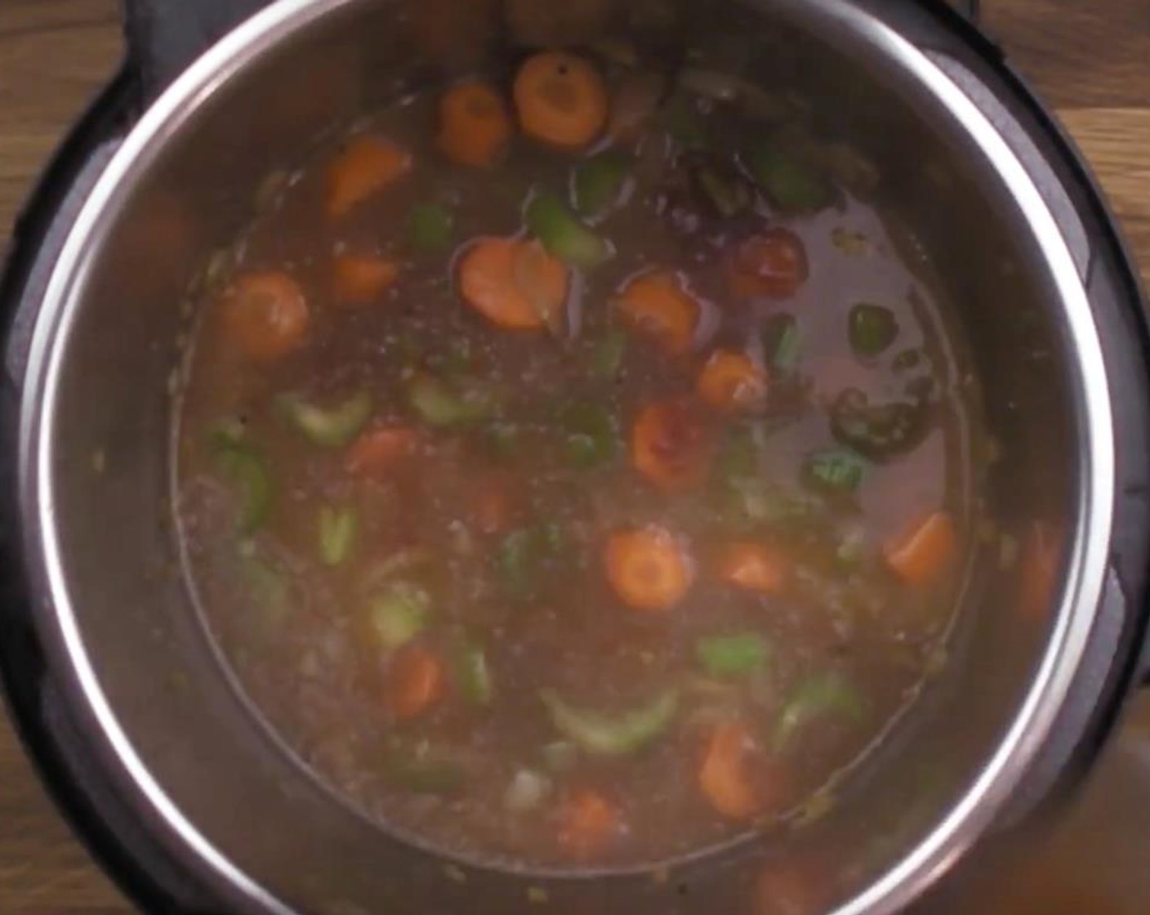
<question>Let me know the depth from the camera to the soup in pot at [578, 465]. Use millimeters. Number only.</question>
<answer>698</answer>
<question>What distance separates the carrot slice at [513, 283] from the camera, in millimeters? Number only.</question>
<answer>696</answer>
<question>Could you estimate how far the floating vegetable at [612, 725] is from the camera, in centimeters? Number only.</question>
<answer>69.5</answer>
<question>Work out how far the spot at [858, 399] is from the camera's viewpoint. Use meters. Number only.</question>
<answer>0.696</answer>
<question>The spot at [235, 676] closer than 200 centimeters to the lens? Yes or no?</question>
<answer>yes</answer>
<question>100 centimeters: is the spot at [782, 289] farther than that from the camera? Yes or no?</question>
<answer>no</answer>
